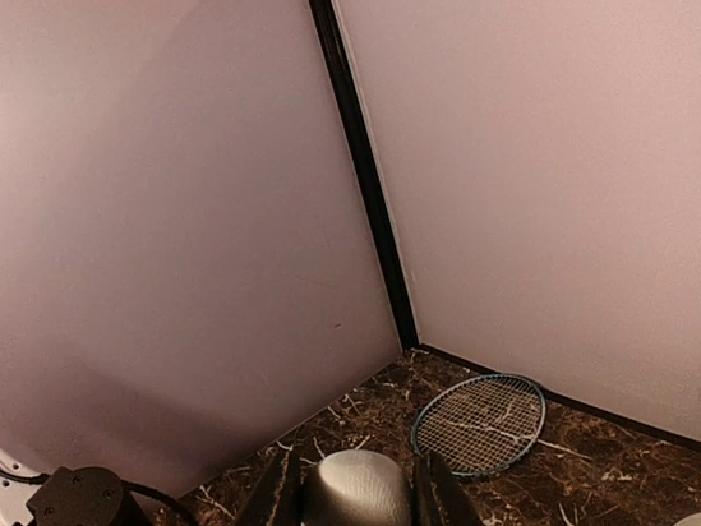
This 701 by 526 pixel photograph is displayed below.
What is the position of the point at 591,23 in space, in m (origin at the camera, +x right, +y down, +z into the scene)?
(0.278, -0.274, 0.399)

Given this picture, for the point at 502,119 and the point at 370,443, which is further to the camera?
the point at 370,443

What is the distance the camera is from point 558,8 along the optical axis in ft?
1.381

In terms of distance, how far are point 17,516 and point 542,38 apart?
2.307 feet

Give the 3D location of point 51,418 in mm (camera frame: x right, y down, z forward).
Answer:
(-471, 248, 552)

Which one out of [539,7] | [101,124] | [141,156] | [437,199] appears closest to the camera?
[539,7]

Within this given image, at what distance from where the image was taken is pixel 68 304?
55.7 cm

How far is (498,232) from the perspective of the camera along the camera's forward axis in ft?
2.154

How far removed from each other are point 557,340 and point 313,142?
54.0 centimetres

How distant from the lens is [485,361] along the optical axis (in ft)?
2.631

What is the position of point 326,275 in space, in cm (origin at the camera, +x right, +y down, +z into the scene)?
(-4.6, 2.3, 83.1)

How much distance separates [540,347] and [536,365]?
4.3cm

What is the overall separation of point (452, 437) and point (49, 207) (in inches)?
27.57

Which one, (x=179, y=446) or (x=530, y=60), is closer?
(x=530, y=60)

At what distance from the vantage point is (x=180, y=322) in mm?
671

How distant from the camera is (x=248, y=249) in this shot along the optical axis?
72.7 cm

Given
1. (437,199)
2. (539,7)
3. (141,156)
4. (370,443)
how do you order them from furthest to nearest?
(437,199), (370,443), (141,156), (539,7)

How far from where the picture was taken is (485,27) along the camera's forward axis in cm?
51.4

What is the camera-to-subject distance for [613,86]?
1.363 feet

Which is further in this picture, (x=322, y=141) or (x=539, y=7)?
(x=322, y=141)

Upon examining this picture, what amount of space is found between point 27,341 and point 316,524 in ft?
2.149

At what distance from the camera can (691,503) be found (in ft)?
1.230

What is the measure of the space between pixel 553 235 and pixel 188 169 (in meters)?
0.557
